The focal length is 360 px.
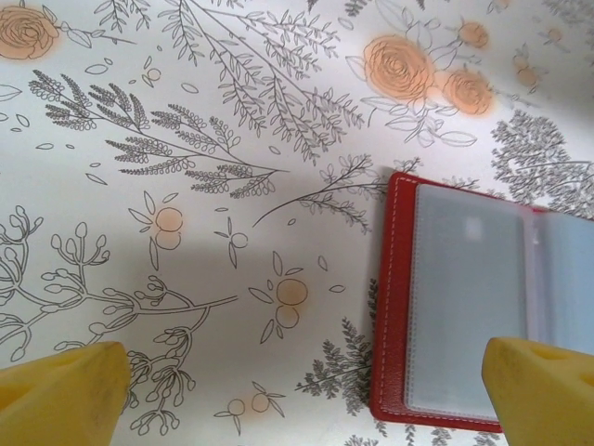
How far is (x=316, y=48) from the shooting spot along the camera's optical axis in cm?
18.1

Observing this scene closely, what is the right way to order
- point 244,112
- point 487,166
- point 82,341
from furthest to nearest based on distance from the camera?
point 487,166
point 244,112
point 82,341

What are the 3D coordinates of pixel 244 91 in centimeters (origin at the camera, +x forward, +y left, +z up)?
(16.8, 2.6, 6.1)

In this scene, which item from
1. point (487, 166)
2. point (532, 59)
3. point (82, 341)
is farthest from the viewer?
point (532, 59)

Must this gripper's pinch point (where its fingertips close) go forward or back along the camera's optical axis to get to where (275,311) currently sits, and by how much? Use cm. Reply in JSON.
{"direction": "forward", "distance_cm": 5.3}

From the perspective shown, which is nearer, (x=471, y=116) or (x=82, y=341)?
(x=82, y=341)

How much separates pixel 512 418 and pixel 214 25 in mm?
190

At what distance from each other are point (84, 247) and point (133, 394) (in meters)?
0.058

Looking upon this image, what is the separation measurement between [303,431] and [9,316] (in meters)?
0.115

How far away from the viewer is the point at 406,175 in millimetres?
165

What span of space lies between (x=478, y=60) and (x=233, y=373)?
205mm

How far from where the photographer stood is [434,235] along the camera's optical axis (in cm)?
16.2

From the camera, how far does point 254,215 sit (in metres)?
0.154

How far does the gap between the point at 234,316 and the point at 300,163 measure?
0.238 feet

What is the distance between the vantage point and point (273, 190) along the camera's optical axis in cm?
15.9

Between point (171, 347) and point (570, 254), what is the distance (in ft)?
0.627

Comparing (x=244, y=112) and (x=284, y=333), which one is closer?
(x=284, y=333)

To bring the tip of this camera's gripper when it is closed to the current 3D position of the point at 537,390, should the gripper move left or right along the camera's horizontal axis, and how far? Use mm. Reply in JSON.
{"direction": "right", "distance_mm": 47}

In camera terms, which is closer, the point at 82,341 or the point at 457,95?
the point at 82,341

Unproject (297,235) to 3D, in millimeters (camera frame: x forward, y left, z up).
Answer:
(156, 1, -5)

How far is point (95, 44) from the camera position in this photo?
0.159 m

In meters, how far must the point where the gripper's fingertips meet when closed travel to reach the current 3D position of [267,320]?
0.054

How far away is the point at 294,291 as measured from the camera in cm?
15.0

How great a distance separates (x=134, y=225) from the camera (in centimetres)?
14.3

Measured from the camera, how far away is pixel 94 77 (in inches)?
6.09

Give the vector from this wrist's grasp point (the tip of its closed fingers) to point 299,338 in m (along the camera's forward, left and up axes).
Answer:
(0.052, 0.002, -0.012)

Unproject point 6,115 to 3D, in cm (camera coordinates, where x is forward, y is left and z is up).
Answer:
(14.4, 11.8, 4.3)
